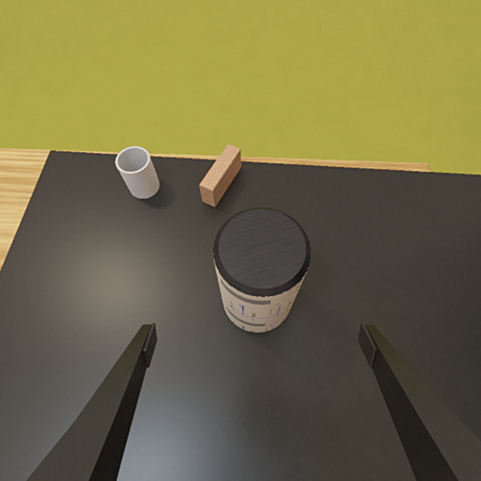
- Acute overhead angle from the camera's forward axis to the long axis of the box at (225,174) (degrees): 30
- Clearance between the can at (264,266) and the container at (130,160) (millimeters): 135
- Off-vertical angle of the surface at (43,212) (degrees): 90
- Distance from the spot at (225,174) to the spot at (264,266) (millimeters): 175
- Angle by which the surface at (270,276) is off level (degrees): 0
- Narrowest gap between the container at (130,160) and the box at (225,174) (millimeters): 54
